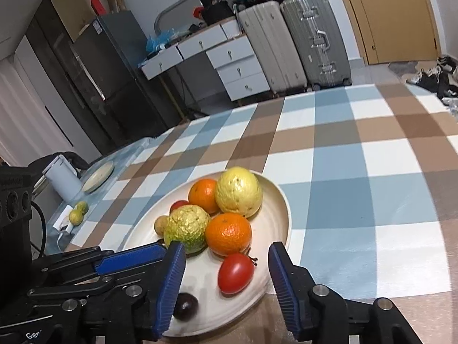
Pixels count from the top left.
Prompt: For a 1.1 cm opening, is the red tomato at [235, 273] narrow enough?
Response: nope

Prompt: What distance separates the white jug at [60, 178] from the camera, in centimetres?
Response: 93 cm

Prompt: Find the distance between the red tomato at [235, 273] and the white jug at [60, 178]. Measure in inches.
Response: 46 in

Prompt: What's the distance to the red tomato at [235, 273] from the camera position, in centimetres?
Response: 16 cm

